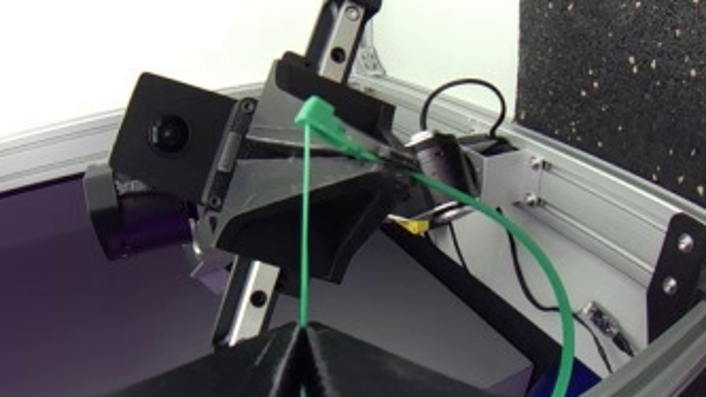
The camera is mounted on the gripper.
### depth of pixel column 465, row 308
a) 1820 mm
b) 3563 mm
a) 1820 mm

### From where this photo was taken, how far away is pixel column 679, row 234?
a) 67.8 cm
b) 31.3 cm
b) 31.3 cm

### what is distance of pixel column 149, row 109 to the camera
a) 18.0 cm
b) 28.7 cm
a) 18.0 cm

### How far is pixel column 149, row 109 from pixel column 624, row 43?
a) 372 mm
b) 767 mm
a) 372 mm

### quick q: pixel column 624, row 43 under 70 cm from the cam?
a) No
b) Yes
b) Yes

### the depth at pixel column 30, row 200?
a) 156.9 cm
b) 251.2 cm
b) 251.2 cm

